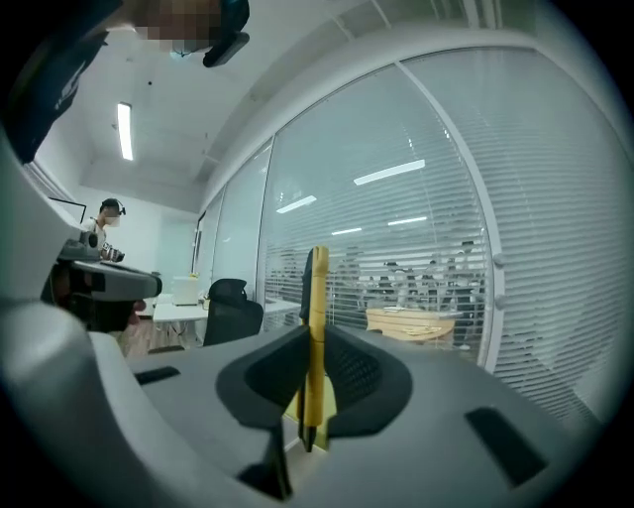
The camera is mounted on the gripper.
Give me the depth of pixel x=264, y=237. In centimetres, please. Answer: 90.4 centimetres.
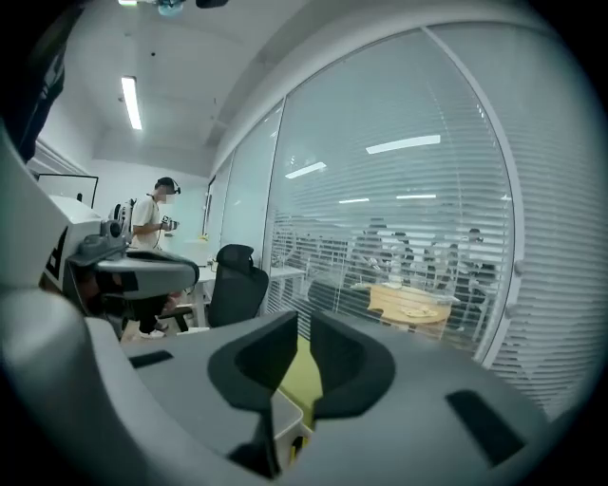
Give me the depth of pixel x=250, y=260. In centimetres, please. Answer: 83.3 centimetres.
